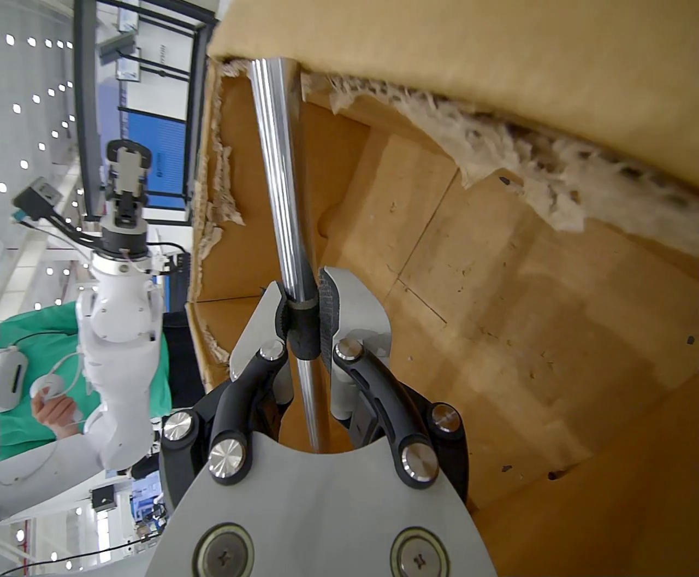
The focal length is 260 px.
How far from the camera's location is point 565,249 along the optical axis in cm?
14.4

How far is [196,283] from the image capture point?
0.901 feet

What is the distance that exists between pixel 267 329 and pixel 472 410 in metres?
0.183

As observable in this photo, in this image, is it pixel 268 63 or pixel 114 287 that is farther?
pixel 114 287

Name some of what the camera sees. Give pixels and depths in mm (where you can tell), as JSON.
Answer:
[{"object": "dark band", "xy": [301, 328]}, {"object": "box wall", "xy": [491, 273], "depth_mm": 179}, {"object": "long polished silver metal rod", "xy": [276, 164], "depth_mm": 91}]

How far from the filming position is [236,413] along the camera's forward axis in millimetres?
68

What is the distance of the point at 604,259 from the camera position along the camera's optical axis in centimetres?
12.9

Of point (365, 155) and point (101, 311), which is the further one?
point (101, 311)

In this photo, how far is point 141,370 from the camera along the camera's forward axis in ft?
1.412

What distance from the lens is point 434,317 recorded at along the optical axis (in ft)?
0.719

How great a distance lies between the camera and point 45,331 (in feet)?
2.324

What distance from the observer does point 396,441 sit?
0.063m

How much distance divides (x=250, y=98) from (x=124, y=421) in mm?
551

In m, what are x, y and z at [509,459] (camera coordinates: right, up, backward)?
(0.126, -0.126, -0.174)

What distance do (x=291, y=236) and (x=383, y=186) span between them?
0.180m

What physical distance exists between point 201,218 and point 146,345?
0.301 meters

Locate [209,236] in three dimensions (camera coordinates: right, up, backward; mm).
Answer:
(-116, 42, -246)

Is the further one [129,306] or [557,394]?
[129,306]
